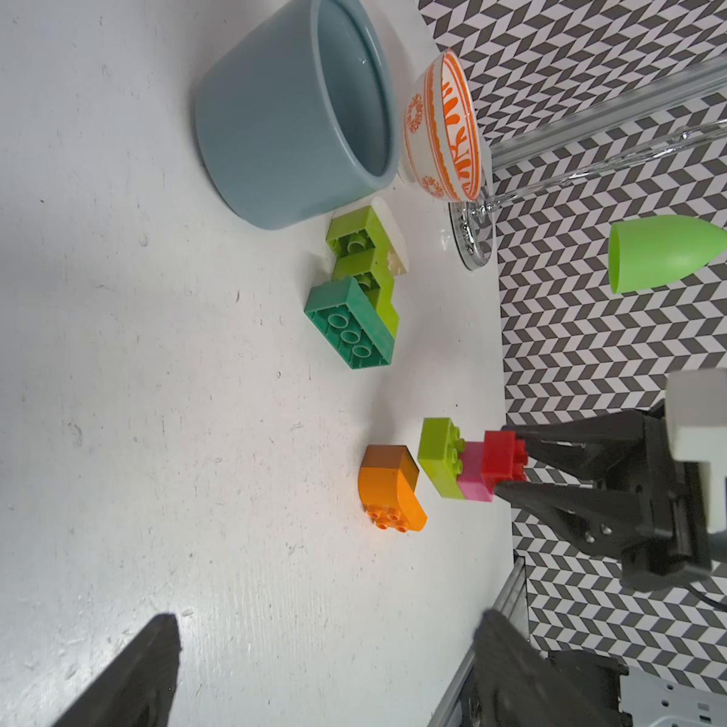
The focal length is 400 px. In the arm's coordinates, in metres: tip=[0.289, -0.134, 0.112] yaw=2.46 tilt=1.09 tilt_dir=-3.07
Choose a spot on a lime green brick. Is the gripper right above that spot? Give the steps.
Lime green brick: pixel (439, 450)
Spot straight below the gripper: (101, 565)
Gap right in the picture ≈ 0.207 m
Gap up in the picture ≈ 0.045 m
Picture right, in the arm's axes = (cos(yaw), sin(yaw)) = (cos(2.46), sin(2.46)) = (-0.777, 0.630)
Picture up, in the arm's axes = (-sin(yaw), cos(yaw)) = (-0.630, -0.777)
Move = gap right * picture right + gap up * picture up = 0.207 * (-0.777, 0.630) + 0.045 * (-0.630, -0.777) = (-0.189, 0.095) m
Target = tip + move = (0.289, -0.134) + (-0.189, 0.095) = (0.100, -0.039) m
Length of the move = sqrt((-0.189)^2 + 0.095^2) = 0.212 m
Lined up (within 0.02 m)? 0.212 >= 0.02, so no
